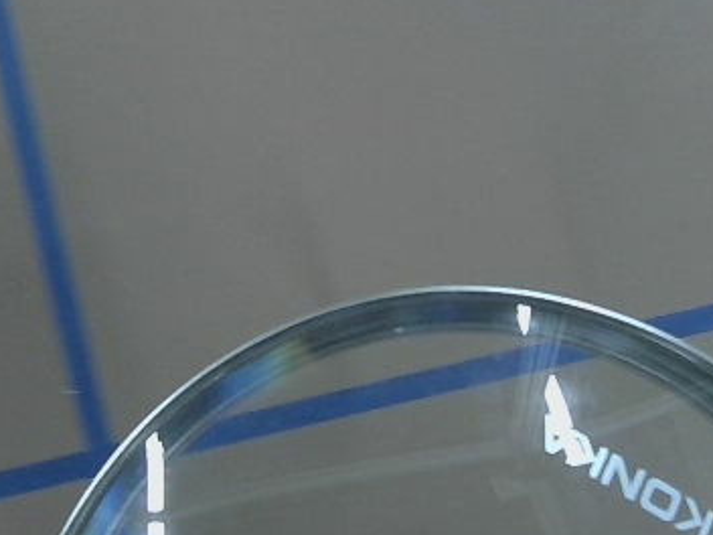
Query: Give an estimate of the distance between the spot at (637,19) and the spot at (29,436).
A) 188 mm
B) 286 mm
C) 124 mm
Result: B) 286 mm
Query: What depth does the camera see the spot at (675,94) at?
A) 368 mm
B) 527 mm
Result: A) 368 mm
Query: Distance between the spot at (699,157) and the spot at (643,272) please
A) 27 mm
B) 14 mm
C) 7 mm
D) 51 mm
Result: D) 51 mm
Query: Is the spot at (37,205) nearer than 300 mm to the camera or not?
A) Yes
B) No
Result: B) No
